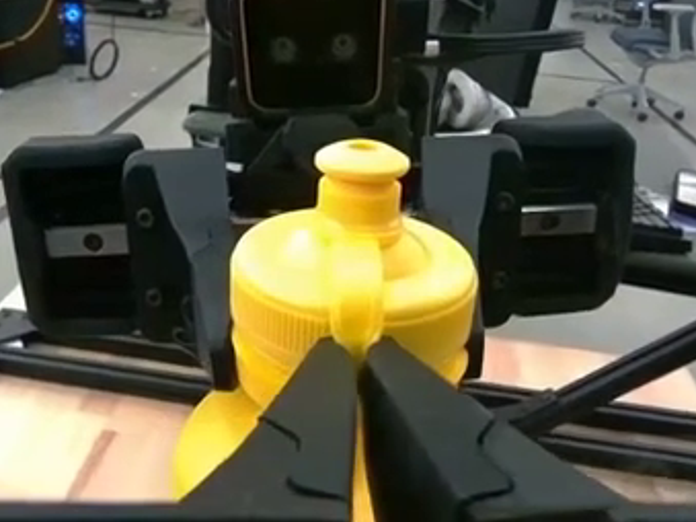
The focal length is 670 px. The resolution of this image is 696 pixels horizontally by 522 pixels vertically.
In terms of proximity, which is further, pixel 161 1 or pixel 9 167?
pixel 161 1

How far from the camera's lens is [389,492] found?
0.09 meters

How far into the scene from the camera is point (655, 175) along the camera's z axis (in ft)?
3.75

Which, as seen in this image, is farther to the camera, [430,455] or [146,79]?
[146,79]

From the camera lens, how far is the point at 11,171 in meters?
0.18

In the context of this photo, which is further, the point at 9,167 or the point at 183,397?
the point at 183,397

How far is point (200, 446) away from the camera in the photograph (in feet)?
0.42

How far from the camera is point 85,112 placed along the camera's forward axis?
380.3 centimetres

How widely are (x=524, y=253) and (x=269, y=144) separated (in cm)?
8.7

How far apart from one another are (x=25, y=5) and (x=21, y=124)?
999mm

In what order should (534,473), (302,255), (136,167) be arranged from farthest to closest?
1. (136,167)
2. (302,255)
3. (534,473)

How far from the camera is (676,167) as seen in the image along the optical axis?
115.8 centimetres

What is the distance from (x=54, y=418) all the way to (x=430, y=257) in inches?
21.59

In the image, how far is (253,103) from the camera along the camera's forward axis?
20.7cm

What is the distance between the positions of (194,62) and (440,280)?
5.20 m

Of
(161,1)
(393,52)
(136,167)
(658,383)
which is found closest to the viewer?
(136,167)

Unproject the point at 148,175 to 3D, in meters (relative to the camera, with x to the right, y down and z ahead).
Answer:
(-0.054, -0.023, 0.177)

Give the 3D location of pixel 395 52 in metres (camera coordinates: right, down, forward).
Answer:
(0.014, -0.064, 0.205)

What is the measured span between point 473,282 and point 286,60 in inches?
4.25

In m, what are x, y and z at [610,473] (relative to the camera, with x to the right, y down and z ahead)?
(0.229, 0.187, 0.606)

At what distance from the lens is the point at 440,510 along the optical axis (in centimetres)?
6.6

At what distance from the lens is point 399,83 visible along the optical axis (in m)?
0.21

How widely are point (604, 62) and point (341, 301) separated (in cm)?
590.4
